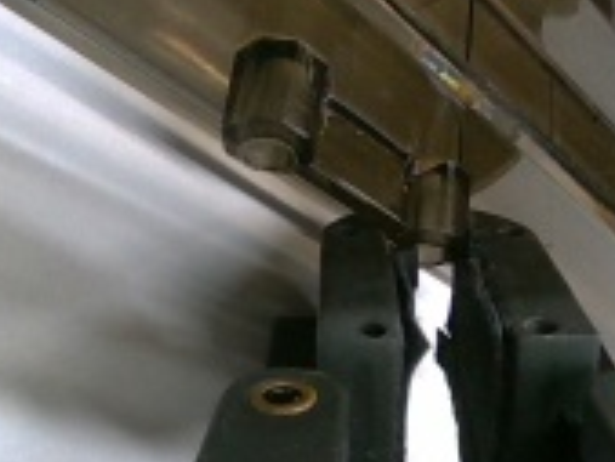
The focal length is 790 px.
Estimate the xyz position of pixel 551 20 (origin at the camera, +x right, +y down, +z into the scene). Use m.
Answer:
(0.023, -0.019, 0.072)

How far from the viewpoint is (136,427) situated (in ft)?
0.275

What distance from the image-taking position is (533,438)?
7.7cm

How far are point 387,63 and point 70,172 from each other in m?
0.036

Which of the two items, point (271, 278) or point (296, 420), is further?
point (271, 278)

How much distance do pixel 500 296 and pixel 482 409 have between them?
0.040 feet

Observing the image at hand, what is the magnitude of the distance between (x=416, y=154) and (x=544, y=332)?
26 mm

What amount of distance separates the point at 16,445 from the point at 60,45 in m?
0.041

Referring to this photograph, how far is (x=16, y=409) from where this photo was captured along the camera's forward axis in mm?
76

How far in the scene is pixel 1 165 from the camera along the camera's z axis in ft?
0.268

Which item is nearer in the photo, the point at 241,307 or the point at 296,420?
the point at 296,420

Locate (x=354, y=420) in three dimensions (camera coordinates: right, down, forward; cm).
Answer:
(0.5, 1.9, 7.7)

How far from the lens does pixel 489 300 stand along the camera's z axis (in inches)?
3.22

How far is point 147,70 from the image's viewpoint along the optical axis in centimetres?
8.6

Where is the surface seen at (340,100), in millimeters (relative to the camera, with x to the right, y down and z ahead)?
(4, -14, 83)

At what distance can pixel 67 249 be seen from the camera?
0.084 meters

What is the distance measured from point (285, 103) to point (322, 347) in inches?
0.92

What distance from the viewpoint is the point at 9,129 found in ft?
0.273

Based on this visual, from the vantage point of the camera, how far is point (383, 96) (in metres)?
0.083
